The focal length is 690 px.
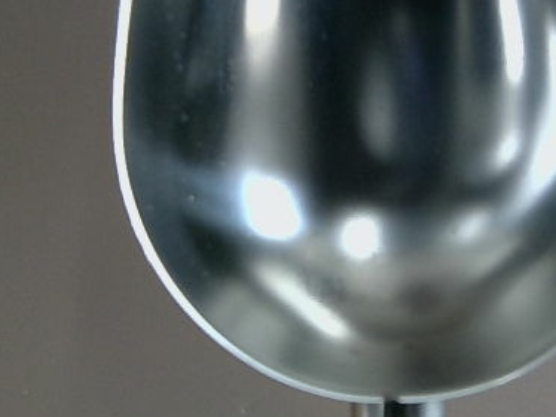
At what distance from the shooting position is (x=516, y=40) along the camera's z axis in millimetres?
143

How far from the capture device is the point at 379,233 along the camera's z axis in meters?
0.139

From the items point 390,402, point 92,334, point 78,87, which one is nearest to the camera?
point 390,402

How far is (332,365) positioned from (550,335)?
0.158 feet

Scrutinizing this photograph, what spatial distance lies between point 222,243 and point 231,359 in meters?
0.197

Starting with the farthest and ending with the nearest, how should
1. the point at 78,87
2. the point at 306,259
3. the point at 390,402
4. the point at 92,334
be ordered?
the point at 92,334
the point at 78,87
the point at 306,259
the point at 390,402

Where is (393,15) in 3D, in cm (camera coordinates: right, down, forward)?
(2.4, -4.0, 14.3)

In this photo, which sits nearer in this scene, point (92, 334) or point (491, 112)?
point (491, 112)

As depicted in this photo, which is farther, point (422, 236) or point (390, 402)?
point (422, 236)

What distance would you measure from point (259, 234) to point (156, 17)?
0.163 feet

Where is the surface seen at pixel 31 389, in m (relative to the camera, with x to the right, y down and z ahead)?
(-0.110, 0.081, 0.319)

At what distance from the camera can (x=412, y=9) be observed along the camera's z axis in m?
0.143

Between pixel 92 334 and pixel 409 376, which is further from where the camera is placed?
pixel 92 334

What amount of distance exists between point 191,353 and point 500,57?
22.4cm

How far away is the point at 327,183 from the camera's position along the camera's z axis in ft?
0.463

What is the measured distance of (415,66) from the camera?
0.467 ft

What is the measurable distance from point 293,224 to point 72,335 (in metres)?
0.207

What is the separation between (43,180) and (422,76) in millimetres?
205

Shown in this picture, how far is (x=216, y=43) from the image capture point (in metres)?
0.145

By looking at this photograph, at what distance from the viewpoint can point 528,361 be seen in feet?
0.440

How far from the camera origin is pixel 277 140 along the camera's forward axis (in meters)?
0.143

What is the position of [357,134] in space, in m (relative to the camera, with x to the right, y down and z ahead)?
(0.017, -0.015, 0.142)

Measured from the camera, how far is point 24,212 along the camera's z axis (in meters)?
0.302
